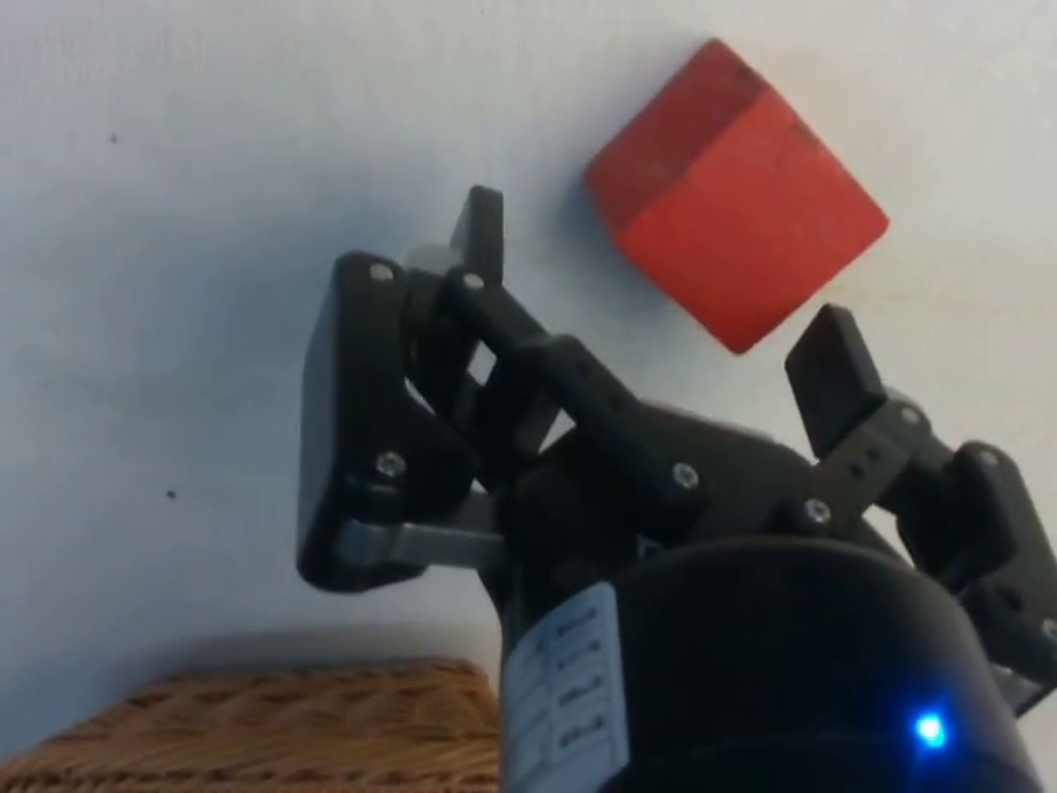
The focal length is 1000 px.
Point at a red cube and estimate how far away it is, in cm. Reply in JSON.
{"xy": [717, 190], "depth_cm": 23.2}
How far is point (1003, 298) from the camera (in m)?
0.315
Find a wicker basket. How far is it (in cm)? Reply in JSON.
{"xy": [413, 727], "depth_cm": 32.1}
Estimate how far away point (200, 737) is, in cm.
31.0
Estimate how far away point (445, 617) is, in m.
0.359
